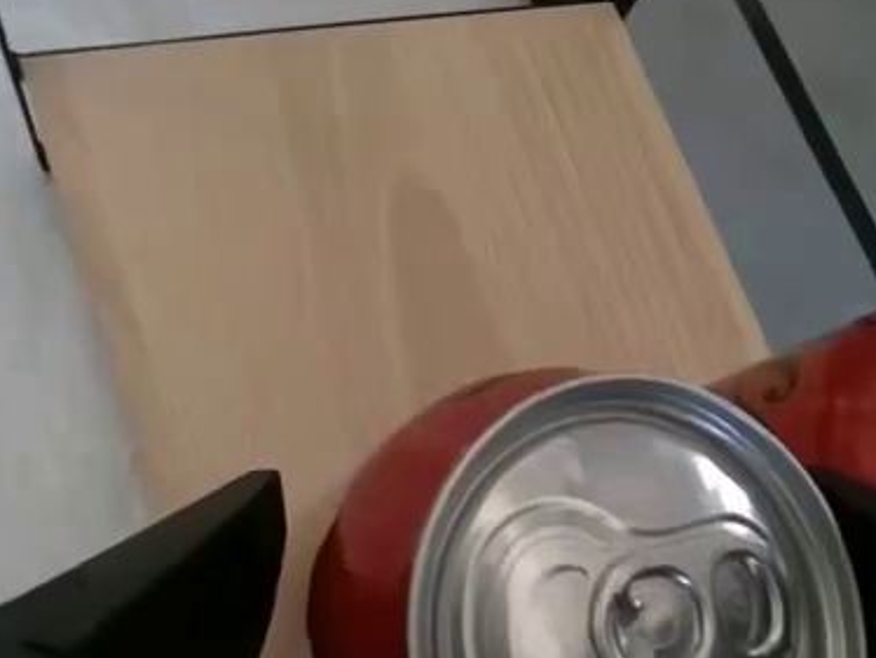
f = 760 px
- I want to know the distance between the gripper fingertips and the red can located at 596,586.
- 28 mm
